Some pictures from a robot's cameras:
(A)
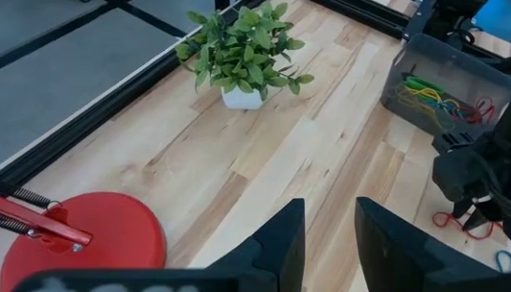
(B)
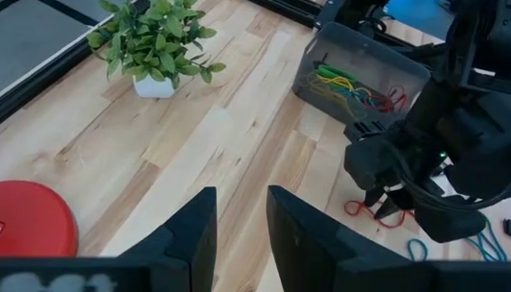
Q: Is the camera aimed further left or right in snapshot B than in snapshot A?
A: right
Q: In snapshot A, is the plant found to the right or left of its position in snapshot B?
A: right
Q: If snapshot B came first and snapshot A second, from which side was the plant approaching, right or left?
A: left
